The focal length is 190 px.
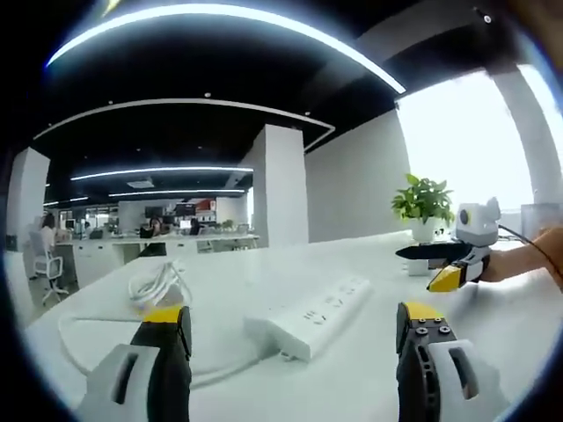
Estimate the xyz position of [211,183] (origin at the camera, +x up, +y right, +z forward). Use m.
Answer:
(1.125, -2.303, 5.031)

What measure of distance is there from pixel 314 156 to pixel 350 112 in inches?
53.43

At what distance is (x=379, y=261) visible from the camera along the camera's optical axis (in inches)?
19.89

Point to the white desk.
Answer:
(493, 334)

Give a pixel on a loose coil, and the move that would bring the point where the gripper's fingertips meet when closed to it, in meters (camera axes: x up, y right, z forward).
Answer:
(157, 285), offset (-0.049, -0.207, 0.101)

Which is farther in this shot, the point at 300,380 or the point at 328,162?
the point at 328,162

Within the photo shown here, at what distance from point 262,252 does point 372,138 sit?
260.5cm

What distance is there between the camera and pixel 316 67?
1.70 meters

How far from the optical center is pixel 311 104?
2435 mm

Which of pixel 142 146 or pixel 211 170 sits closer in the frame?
pixel 142 146

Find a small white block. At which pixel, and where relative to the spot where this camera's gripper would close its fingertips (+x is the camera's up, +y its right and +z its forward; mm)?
(413, 266), offset (-47, 267, 205)

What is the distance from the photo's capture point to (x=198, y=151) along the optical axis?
11.913 feet

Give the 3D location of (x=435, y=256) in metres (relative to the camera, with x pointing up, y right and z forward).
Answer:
(-0.057, 0.238, 0.234)

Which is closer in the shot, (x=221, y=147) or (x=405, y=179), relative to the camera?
(x=405, y=179)

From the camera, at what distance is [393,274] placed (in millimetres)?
360

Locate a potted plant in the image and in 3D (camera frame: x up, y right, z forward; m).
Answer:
[423, 201], at (0.098, 0.657, 0.744)

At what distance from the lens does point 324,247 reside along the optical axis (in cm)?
88.3

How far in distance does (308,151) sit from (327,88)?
1.83 meters

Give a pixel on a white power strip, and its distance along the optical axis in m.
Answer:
(310,315), 0.183 m

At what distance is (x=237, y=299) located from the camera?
29.3 cm

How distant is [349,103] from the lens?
2.35 metres

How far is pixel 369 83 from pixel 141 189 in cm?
573.1
